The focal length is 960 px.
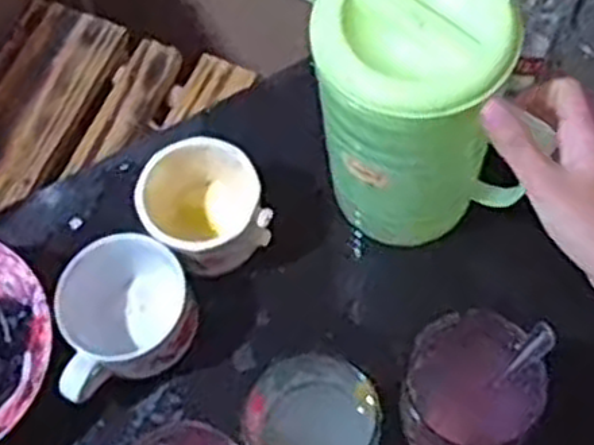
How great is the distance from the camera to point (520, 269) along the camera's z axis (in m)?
0.664

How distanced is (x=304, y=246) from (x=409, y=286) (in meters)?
0.080

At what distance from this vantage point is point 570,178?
0.488m

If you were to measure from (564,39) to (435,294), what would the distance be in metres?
0.197

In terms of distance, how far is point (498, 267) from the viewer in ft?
2.183

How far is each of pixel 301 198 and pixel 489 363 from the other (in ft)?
0.672

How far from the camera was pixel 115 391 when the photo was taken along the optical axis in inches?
25.94

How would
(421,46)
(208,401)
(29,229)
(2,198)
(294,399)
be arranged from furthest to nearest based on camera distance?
(2,198) → (29,229) → (208,401) → (294,399) → (421,46)

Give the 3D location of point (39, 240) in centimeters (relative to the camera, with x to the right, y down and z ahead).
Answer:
(-18.4, 1.3, 69.2)

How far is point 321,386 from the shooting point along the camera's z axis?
0.568 metres

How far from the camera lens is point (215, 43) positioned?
110.7cm

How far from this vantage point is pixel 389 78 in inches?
19.39

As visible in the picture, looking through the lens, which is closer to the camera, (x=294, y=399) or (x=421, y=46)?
(x=421, y=46)

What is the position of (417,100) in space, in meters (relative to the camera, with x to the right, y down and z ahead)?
(0.062, -0.063, 0.493)

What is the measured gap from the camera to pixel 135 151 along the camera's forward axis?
0.715 metres

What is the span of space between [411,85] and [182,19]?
0.643m

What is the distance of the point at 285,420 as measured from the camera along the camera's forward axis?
0.557 metres

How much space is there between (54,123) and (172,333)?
0.324 meters

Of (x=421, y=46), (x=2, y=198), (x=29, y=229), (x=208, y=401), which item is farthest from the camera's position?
(x=2, y=198)

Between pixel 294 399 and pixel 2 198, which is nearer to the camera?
pixel 294 399

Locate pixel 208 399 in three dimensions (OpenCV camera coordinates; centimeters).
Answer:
(-5.8, 11.7, 63.4)

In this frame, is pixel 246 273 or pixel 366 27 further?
pixel 246 273

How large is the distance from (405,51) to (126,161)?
28.6 cm
